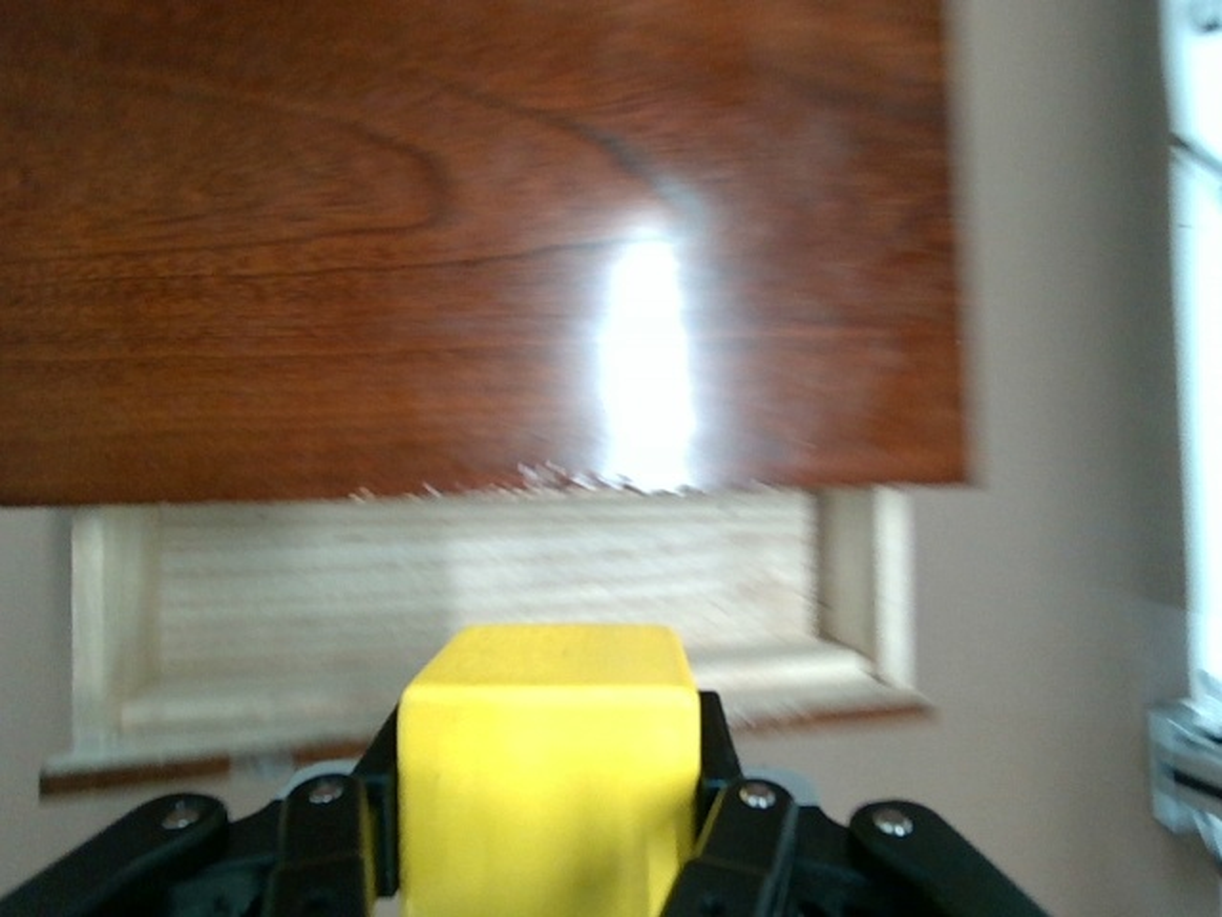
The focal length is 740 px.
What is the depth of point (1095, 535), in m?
0.459
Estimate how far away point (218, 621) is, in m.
0.307
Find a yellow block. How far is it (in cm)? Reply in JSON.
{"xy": [548, 736], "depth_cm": 13.3}
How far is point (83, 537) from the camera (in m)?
0.256
